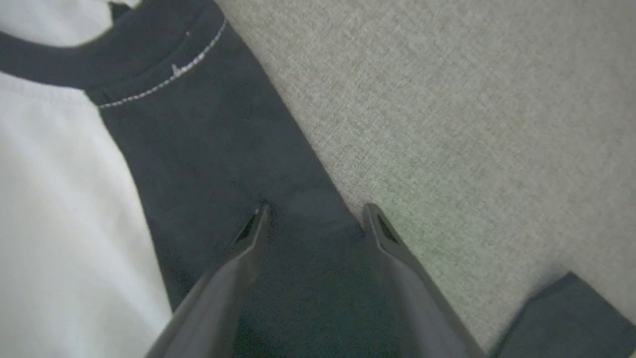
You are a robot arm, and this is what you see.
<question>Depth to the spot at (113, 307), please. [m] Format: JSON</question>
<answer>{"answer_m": 0.092}</answer>
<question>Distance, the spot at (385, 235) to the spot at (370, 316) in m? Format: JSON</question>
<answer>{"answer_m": 0.048}</answer>
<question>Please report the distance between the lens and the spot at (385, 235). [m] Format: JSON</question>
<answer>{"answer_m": 0.086}</answer>
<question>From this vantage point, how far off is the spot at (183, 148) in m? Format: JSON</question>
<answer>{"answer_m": 0.090}</answer>
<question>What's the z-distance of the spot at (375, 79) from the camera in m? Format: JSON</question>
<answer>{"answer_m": 0.096}</answer>
